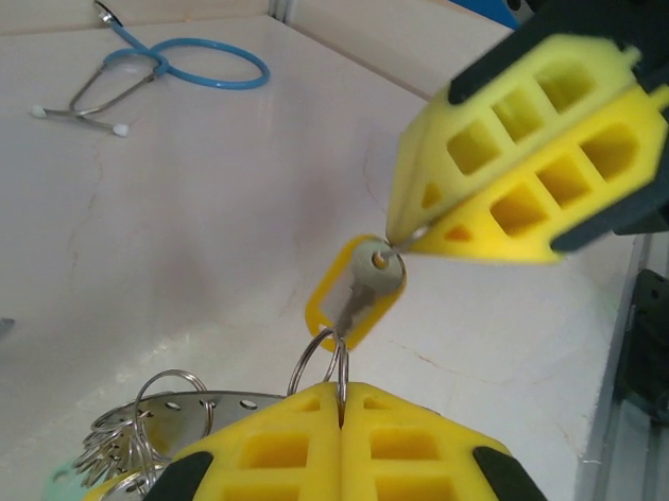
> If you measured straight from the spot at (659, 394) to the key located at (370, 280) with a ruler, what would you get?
Roughly 13.3 inches.
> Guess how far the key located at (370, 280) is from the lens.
Roughly 4.3 inches.
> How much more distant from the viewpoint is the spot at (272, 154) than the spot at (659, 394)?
Roughly 4.8 inches.
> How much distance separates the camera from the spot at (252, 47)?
Roughly 25.3 inches.
